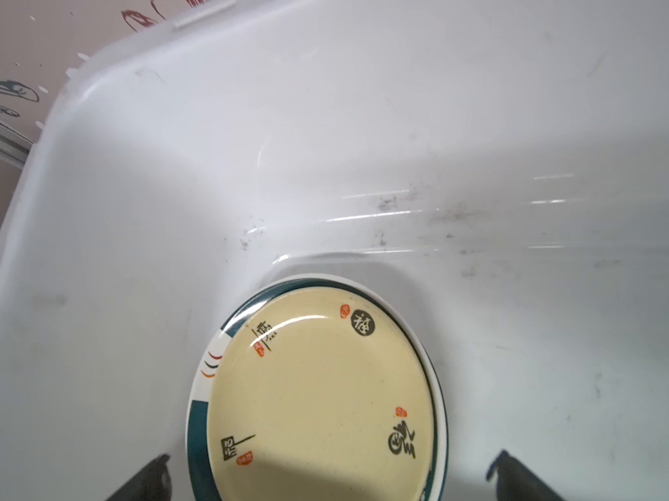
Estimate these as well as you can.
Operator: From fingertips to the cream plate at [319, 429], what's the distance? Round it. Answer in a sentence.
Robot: The cream plate at [319, 429] sits 12 centimetres from the gripper's fingertips.
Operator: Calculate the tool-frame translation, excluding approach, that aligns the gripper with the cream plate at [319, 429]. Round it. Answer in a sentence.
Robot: The alignment correction needed for the cream plate at [319, 429] in the gripper's frame is 1 centimetre left and 9 centimetres down.
